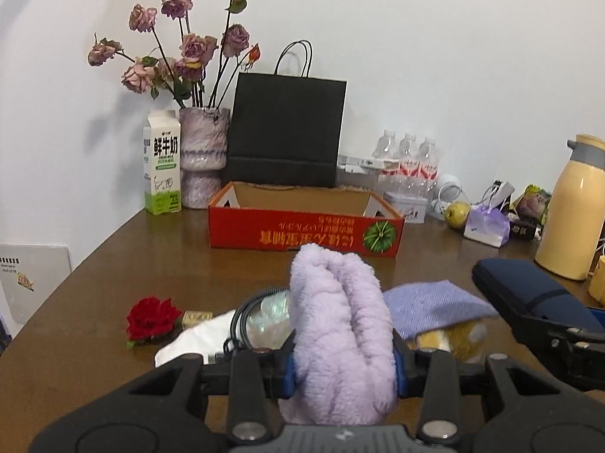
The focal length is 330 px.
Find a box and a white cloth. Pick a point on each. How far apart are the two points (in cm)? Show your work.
Box: pixel (249, 216), depth ~ 50.1 cm
White cloth: pixel (205, 340), depth ~ 27.6 cm
Difference in the image plane ~ 14.3 cm
Depth difference = 50.1 - 27.6 = 22.5 cm
Total distance = sqrt(difference in the image plane**2 + depth difference**2) = sqrt(14.3**2 + 22.5**2) = 26.7 cm
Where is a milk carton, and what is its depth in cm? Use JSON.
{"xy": [162, 132], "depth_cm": 58.5}
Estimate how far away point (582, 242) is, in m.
0.56
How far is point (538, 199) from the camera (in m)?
0.93
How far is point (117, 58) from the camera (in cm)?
59.7
